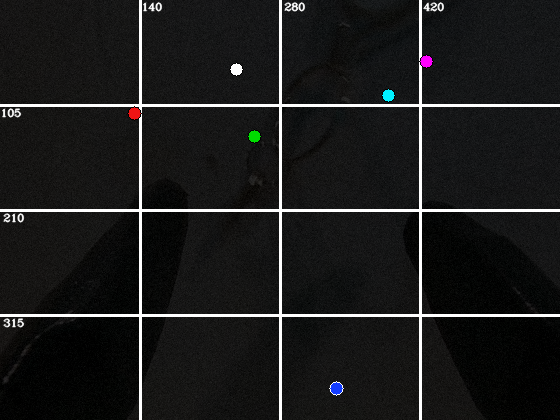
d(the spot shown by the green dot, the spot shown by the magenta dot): 79 mm.
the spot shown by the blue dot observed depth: 152 mm.
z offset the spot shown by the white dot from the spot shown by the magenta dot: 51 mm.
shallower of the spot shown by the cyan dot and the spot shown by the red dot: The spot shown by the cyan dot.
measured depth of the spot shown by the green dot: 167 mm.
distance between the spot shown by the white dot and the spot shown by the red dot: 90 mm.
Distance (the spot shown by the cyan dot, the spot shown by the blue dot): 121 mm.
